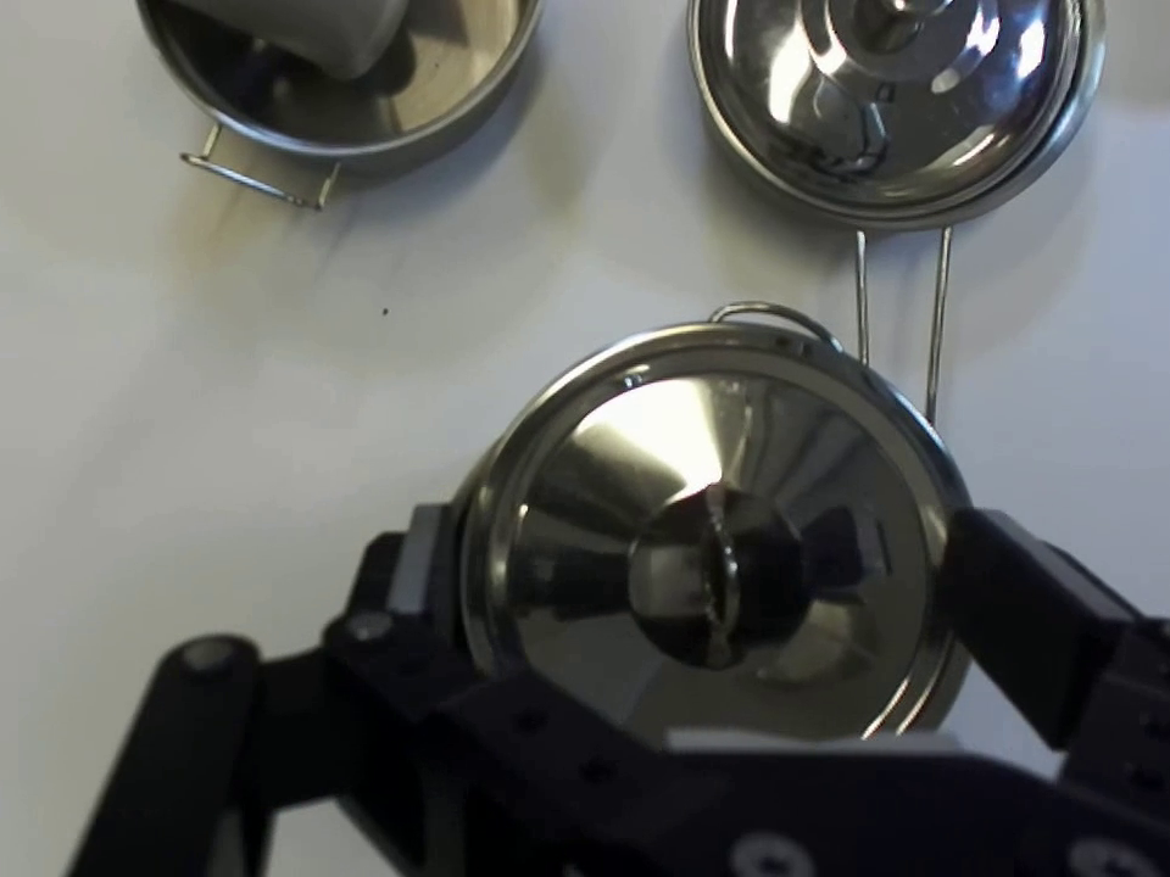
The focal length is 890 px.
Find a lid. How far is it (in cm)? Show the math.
Position in the image: (717, 495)
Edge pixels: (707, 323), (719, 725)
Size in the image = sqrt((719 - 707)^2 + (725 - 323)^2) = 402 px
Actual size ≈ 7.1 cm
Distance from the camera = focal length * actual size / size in the image = 890 * 7.1 / 402 = 15.7 cm
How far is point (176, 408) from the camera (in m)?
0.24
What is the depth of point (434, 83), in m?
0.23
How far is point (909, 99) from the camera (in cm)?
20.8
